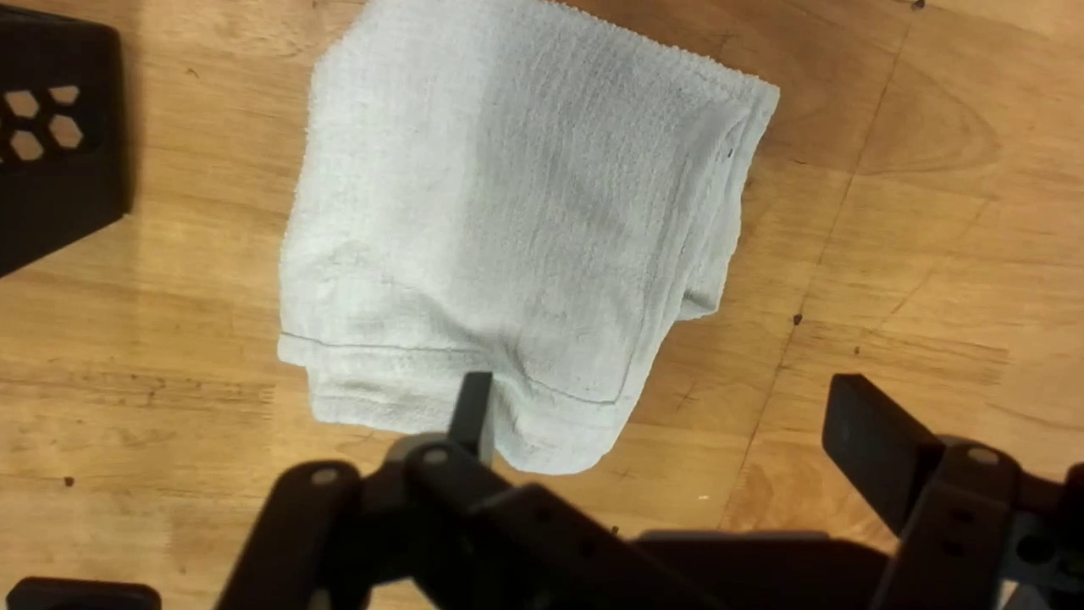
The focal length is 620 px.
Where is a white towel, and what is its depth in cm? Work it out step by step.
Pixel: (513, 230)
Edge pixels: (300, 178), (722, 281)
Size in pixels = sqrt((722 - 300)^2 + (281 - 178)^2) = 434 px
Actual size: about 20.4 cm
Depth = focal length * actual size / size in pixels = 620 * 20.4 / 434 = 29.1 cm
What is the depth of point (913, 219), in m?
0.313
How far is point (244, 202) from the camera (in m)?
0.279
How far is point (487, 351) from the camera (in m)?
0.300
